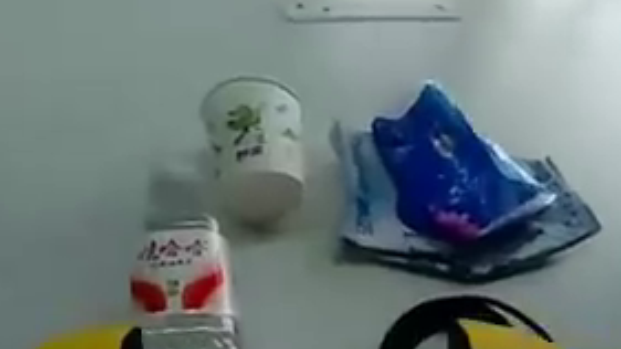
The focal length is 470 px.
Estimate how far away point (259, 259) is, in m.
0.281
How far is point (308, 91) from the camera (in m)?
0.435
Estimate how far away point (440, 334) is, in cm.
25.4
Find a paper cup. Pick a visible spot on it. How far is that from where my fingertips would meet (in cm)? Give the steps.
Where the fingertips would meet: at (287, 306), depth: about 12.4 cm
Paper cup: at (250, 113), depth: about 29.1 cm
Forward = object depth - fingertip depth = 29.1 - 12.4 = 16.7 cm
Right of the fingertips: about -2.6 cm
Down from the fingertips: about -5.9 cm
Straight-line distance = sqrt(forward^2 + right^2 + down^2) = sqrt(16.7^2 + (-2.6)^2 + (-5.9)^2) = 17.9 cm
